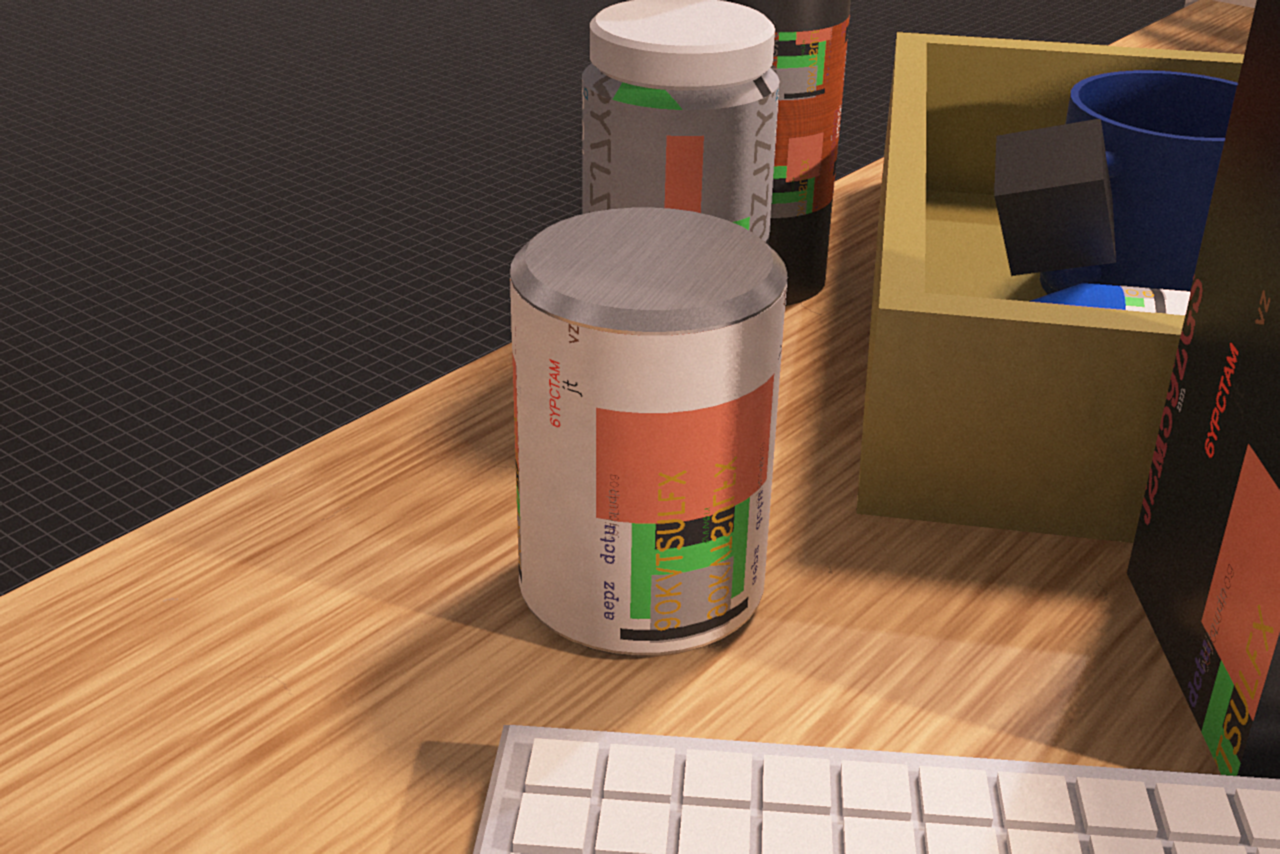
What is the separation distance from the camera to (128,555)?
0.465 m

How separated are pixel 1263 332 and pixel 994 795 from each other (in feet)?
0.430

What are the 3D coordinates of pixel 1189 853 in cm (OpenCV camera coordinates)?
(12.6, 9.8, 34.4)

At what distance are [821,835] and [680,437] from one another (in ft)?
0.344

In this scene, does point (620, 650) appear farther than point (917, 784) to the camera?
Yes

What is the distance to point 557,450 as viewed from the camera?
397mm

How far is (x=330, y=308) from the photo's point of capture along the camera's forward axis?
1963 millimetres

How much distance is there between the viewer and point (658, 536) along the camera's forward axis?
40.1 cm

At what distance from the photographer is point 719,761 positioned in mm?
368

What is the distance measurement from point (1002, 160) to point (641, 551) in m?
0.225

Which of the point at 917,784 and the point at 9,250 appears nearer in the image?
the point at 917,784

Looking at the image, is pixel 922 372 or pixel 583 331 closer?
pixel 583 331

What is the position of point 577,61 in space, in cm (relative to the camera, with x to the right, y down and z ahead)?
(-12.1, -70.7, 290.1)

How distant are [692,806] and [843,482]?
0.179 m

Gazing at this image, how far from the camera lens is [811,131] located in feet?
1.931

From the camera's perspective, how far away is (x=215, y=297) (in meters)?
1.985

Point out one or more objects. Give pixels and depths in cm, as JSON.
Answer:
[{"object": "can", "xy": [645, 426], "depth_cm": 38.4}]

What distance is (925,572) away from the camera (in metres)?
0.465
